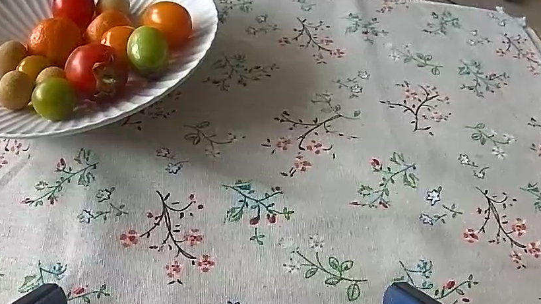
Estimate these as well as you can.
Suppose a straight sweep across the picture passes the oval green fruit at (x=146, y=47) and then the orange at (x=58, y=35). Does it end on the right or left side?
left

Moving the center of a region of interest from the orange at (x=58, y=35) over to the oval green fruit at (x=146, y=47), is the horizontal move to the right or left?
right

Moving sideways at a steady speed, the tomato at (x=95, y=68) would exit the picture quickest by heading which way, left or right?
left

